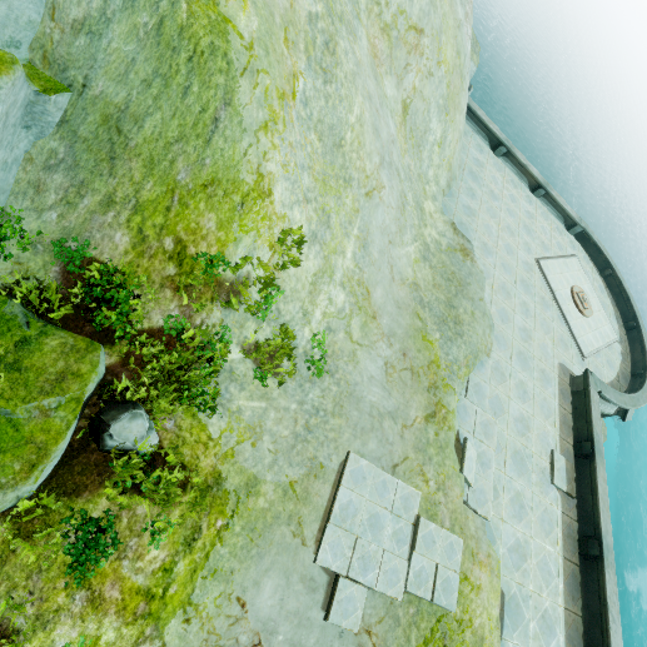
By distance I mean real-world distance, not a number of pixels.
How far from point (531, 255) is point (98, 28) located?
20536 millimetres

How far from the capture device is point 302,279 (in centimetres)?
960

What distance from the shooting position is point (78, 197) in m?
6.75

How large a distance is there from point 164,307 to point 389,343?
636cm

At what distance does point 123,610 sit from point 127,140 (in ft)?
22.8

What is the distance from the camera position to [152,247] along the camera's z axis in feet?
24.1

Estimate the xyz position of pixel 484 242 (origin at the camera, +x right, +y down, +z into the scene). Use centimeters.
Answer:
(766, -385, 1828)

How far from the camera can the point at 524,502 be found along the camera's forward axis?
13284 millimetres

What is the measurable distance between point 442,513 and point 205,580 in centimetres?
617

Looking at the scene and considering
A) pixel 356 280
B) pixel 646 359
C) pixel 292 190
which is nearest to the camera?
pixel 292 190

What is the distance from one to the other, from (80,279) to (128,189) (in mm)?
1788

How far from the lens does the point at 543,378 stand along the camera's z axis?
16.8m

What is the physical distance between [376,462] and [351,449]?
0.80 m

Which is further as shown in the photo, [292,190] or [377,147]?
[377,147]

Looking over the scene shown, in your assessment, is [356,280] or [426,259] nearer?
[356,280]

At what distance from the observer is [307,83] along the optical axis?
8174 mm

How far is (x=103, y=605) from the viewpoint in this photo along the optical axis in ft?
19.3

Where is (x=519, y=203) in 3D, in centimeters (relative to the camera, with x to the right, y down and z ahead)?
(1138, -694, 2215)

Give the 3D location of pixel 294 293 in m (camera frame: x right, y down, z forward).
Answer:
(-0.64, -0.72, 9.51)

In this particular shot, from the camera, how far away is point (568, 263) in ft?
74.3

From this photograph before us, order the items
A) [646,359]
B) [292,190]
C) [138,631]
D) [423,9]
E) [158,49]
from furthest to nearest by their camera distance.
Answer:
[646,359], [423,9], [292,190], [138,631], [158,49]

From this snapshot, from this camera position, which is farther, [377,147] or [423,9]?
[423,9]

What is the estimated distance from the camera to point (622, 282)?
2439 cm
